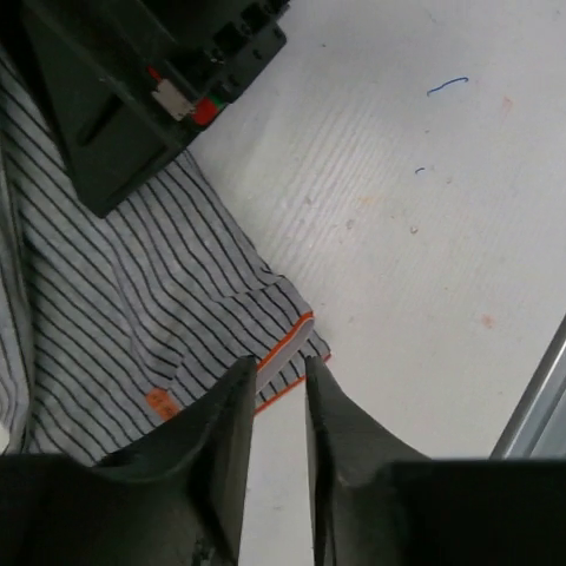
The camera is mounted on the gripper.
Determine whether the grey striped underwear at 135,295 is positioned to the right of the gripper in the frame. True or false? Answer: False.
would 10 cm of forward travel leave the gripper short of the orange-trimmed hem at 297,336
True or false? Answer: False.
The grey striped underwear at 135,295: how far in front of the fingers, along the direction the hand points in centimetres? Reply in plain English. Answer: Around 5.7 cm forward.
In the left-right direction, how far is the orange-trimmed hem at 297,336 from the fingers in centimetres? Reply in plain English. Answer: Roughly 0.4 cm to the right.
